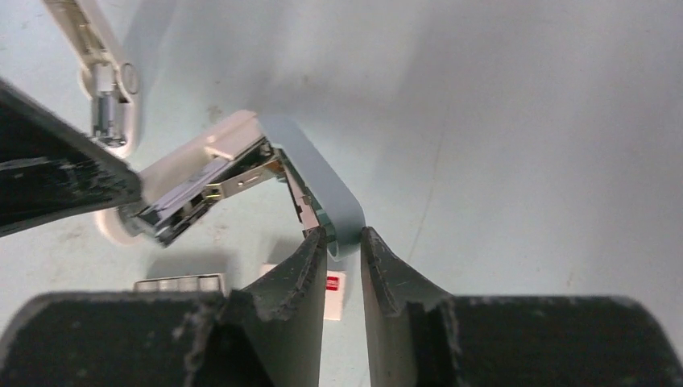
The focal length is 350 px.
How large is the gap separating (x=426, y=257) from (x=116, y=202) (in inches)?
7.35

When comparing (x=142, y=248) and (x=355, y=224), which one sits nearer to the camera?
(x=355, y=224)

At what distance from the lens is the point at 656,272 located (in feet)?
0.822

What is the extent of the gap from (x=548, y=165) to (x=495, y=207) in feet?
0.177

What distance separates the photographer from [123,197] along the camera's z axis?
0.487ft

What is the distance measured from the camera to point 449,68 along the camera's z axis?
0.268 meters

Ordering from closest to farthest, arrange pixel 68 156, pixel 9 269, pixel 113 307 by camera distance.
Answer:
pixel 113 307 → pixel 68 156 → pixel 9 269

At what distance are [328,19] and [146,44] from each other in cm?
13.8

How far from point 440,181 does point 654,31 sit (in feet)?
0.748

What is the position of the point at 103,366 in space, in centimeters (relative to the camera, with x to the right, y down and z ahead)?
(-2.2, 1.5, 3.1)

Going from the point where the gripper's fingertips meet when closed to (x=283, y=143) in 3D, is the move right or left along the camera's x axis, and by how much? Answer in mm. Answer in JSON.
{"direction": "left", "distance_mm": 30}

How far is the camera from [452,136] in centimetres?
25.9

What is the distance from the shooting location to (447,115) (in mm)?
261

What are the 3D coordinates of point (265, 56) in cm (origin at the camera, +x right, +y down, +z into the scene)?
(-6.0, -10.4, 26.1)

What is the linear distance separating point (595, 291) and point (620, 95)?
0.512 ft

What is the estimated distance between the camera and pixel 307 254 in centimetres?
10.9

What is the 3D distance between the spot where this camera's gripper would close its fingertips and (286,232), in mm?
99

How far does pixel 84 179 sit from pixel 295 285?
0.346 ft

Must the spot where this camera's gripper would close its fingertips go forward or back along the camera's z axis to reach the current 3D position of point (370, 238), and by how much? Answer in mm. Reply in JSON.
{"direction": "back", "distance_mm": 25}

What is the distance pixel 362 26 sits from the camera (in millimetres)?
270

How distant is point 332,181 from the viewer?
15.3 cm

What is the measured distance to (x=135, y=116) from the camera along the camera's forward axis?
0.243 m

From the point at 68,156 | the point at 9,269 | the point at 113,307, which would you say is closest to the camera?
the point at 113,307

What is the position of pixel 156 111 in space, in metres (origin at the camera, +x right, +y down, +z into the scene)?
(-0.136, -0.059, 0.249)

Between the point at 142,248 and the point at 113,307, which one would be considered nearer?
the point at 113,307

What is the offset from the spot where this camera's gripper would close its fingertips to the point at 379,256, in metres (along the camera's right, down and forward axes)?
(0.012, 0.001, -0.043)

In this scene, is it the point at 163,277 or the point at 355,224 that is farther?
the point at 163,277
